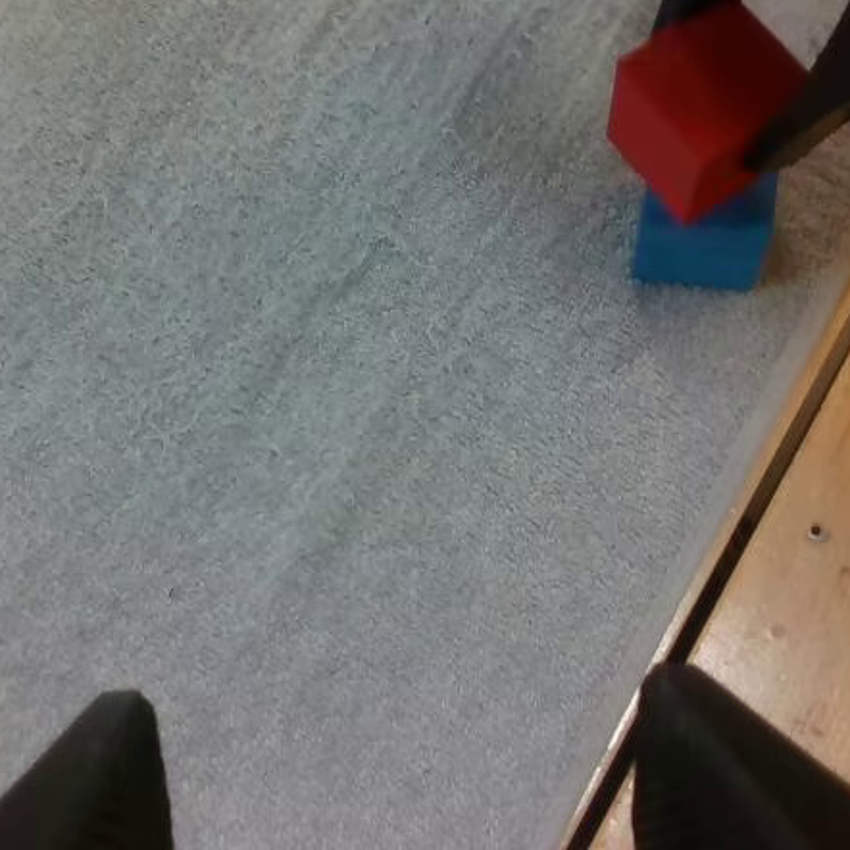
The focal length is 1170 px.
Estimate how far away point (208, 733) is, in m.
0.374
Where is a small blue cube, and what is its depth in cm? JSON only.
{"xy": [718, 252], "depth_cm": 38.0}
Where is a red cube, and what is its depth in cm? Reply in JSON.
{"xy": [695, 91], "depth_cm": 32.3}
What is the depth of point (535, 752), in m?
0.356
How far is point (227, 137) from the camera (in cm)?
45.3
